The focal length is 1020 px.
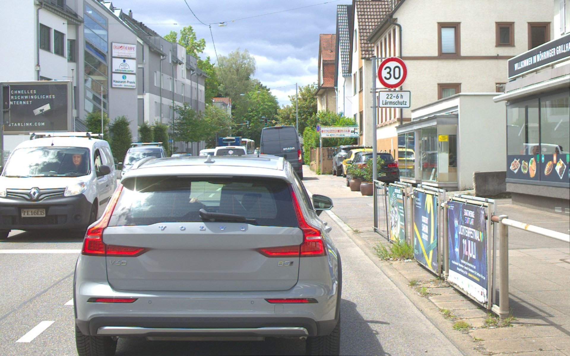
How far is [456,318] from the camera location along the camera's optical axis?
8.98m

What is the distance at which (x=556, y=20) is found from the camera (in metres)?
47.8

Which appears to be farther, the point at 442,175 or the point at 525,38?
the point at 525,38

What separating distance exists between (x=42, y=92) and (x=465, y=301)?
4699 centimetres

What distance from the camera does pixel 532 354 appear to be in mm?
7501

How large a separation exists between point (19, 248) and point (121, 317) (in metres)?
10.4

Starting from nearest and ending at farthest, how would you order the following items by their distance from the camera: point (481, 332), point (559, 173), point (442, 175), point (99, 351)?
point (99, 351), point (481, 332), point (559, 173), point (442, 175)

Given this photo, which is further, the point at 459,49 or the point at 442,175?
the point at 459,49

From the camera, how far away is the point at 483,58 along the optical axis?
4770 cm

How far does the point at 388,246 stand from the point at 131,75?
58.3 metres

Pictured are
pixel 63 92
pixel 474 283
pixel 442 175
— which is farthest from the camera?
pixel 63 92

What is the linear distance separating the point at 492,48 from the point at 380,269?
119 ft

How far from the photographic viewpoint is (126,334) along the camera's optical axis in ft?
20.2

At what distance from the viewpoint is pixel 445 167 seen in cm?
3283

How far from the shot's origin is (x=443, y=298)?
1032cm

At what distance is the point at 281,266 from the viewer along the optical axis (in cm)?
624

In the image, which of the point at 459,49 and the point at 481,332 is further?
the point at 459,49

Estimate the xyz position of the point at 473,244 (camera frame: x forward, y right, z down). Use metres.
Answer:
(9.89, 1.85, 0.68)

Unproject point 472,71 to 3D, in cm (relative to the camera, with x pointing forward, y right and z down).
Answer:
(4784, 889, -480)

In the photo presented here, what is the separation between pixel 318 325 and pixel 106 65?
7220 cm

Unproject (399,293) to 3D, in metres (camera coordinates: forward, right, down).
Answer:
(11.08, 1.27, 1.29)

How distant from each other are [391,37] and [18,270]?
42.9 metres

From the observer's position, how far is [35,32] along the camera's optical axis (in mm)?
60946
